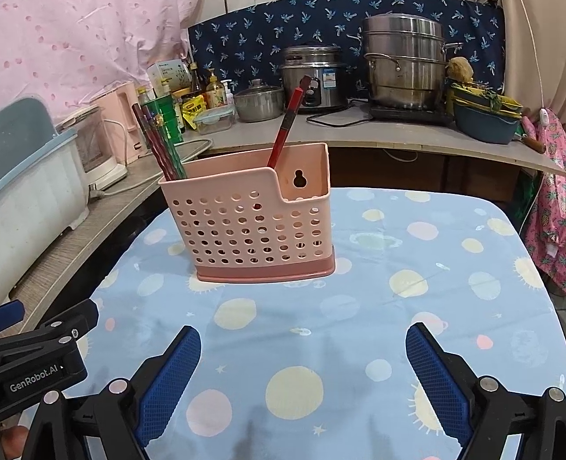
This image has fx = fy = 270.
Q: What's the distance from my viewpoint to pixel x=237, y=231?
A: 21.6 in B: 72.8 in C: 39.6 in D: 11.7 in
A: D
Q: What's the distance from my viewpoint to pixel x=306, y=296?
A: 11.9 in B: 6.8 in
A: A
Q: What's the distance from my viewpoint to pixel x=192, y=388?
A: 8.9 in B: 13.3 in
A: A
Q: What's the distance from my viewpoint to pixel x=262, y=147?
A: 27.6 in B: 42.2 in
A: A
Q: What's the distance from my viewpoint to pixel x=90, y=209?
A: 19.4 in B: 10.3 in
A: A
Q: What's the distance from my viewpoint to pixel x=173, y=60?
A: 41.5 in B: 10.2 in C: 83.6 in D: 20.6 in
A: A
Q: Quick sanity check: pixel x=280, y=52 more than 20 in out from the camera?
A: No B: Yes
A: B
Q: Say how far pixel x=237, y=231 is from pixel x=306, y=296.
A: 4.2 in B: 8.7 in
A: A
